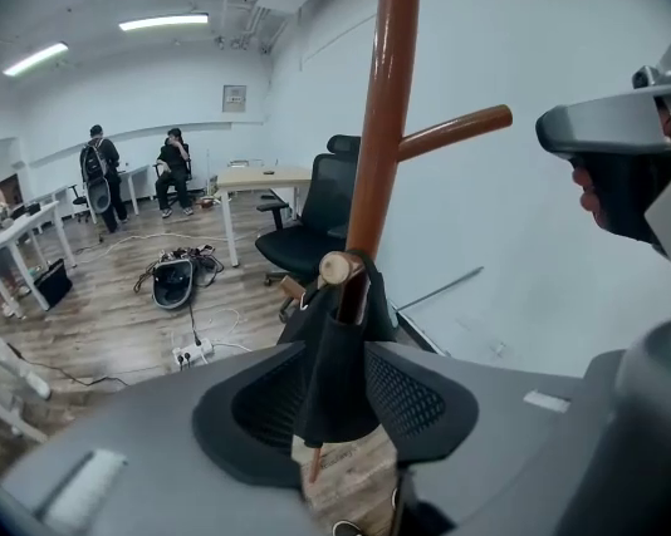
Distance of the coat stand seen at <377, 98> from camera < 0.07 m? nope
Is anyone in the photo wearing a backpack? Yes, the person standing at the back of the room is wearing a backpack.
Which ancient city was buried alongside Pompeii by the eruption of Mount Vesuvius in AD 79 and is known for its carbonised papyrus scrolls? Herculaneum
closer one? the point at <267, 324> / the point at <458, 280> the point at <458, 280>
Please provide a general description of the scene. The photo shows a room with pale walls, a wood-look floor and ceiling strip lights, with a brown pole bearing a peg held close to the camera by dark gripper jaws. An office chair and a light-topped table stand behind the pole, and cables and equipment lie on the floor. Two people in dark clothing are at the far side of the room, one standing and one seated.
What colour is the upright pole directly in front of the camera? The upright pole is reddish-brown.
